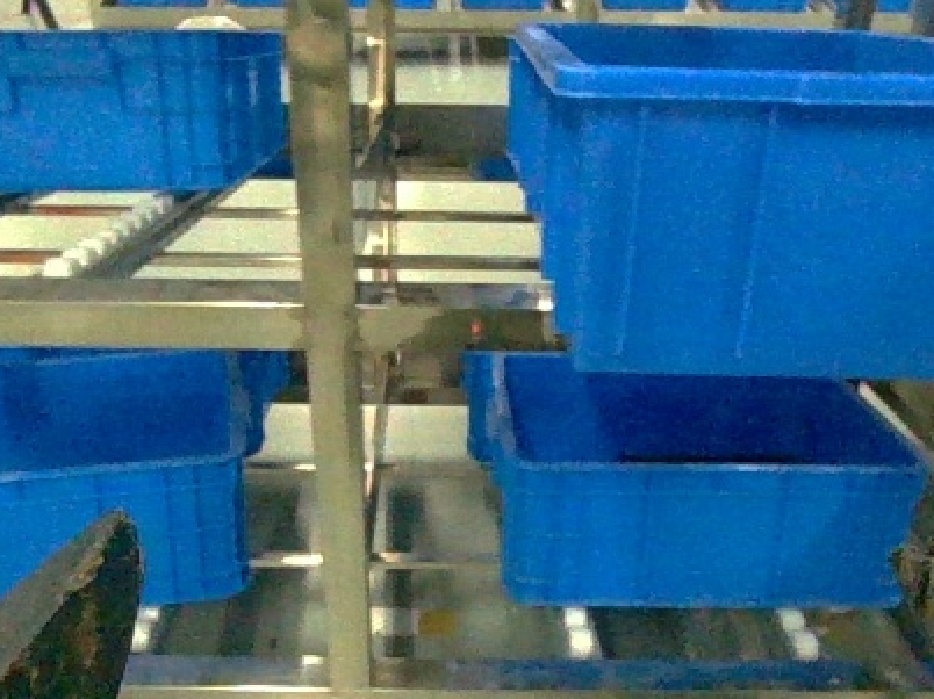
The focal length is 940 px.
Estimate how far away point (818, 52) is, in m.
0.901
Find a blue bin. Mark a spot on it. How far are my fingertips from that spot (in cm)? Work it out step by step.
Where the fingertips would meet: pixel (535, 545), depth ≈ 10.0 cm
Blue bin: pixel (96, 107), depth ≈ 92.4 cm
Forward = object depth - fingertip depth = 92.4 - 10.0 = 82.4 cm
Right of the fingertips ≈ -36.1 cm
Down from the fingertips ≈ -24.5 cm
Total distance = sqrt(forward^2 + right^2 + down^2) = sqrt(82.4^2 + (-36.1)^2 + (-24.5)^2) = 93.2 cm
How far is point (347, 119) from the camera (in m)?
0.613
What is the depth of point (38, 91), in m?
0.916
